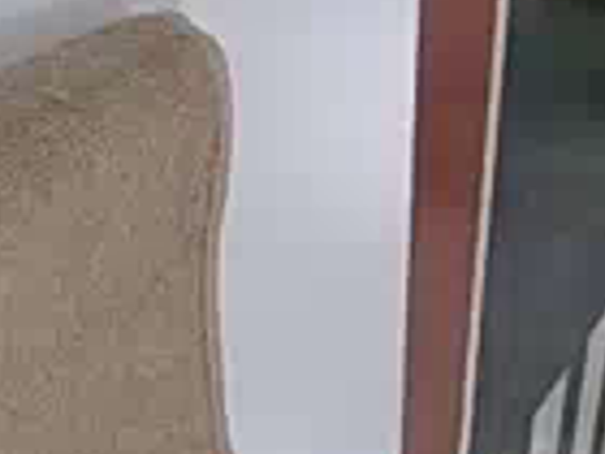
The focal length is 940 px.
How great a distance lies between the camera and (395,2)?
0.494 m

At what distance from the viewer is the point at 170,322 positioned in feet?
1.088

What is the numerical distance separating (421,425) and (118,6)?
3.024m

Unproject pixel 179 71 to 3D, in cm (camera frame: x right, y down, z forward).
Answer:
(-4.1, -5.1, 30.8)

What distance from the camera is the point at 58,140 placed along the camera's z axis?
268 millimetres

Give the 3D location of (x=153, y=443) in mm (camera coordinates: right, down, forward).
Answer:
(-55, 80, 338)

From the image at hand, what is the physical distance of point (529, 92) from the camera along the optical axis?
3.536 metres

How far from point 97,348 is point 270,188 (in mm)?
145

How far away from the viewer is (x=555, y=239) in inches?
170.12

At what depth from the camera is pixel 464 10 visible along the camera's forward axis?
9.258ft

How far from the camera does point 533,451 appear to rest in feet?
15.813

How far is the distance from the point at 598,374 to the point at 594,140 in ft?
5.952

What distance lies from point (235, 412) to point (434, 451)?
309.3cm

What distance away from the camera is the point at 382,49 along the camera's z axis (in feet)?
1.617

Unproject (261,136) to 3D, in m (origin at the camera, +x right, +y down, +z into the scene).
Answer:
(-0.018, -0.039, 0.408)

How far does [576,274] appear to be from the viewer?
192.27 inches
